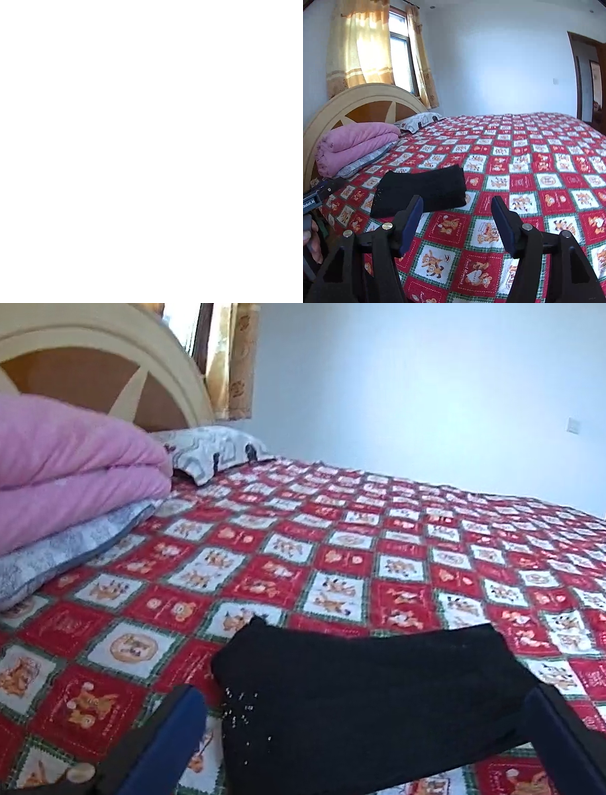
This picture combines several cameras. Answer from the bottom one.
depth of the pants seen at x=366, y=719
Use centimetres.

approx. 29.7 cm

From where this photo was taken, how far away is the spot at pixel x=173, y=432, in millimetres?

approx. 1162 mm

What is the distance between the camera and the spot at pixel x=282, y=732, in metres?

approx. 0.276 m

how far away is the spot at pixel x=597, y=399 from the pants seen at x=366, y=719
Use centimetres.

approx. 272.1 cm

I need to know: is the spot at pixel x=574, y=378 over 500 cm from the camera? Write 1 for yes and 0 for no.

0

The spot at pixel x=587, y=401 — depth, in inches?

approx. 78.8 in

